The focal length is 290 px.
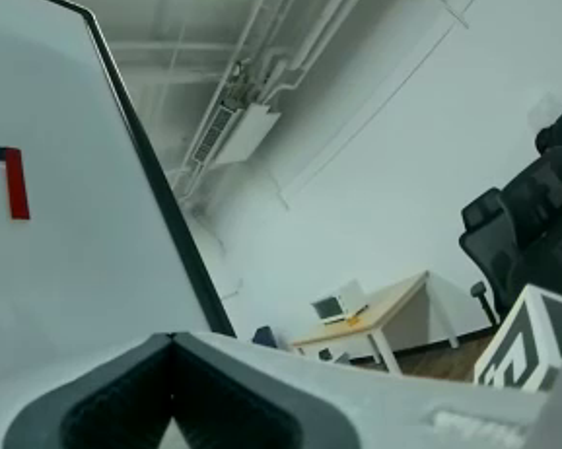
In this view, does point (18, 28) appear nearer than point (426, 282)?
Yes

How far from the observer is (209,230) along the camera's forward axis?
16.472 ft

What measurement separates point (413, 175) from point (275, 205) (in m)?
1.741

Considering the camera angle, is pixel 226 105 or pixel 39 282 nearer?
pixel 39 282

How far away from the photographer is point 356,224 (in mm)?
3185

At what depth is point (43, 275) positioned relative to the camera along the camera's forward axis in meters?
0.114

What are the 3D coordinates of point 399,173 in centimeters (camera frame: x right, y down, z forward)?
(107.7, -42.7, 274.9)

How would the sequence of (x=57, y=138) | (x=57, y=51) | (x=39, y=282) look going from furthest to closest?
(x=57, y=51), (x=57, y=138), (x=39, y=282)

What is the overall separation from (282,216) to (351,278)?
1105 mm

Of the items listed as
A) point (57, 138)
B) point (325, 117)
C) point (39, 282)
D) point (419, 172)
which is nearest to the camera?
point (39, 282)

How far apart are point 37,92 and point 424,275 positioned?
120.32 inches

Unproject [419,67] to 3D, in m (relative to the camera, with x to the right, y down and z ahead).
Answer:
(1.220, -1.227, 2.326)

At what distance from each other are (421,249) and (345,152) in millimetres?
1147

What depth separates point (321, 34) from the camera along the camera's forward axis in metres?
2.278

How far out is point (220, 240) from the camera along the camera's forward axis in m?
4.923

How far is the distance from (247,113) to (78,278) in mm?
2964

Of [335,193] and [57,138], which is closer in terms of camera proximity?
[57,138]

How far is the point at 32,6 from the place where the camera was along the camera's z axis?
192mm

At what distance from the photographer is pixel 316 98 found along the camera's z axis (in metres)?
3.046

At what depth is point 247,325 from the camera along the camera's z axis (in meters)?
4.788

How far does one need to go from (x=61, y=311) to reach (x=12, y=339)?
2.8 cm

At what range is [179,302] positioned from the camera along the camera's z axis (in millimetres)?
188

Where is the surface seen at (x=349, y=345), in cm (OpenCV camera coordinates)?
(84.2, 140.1, 359.5)
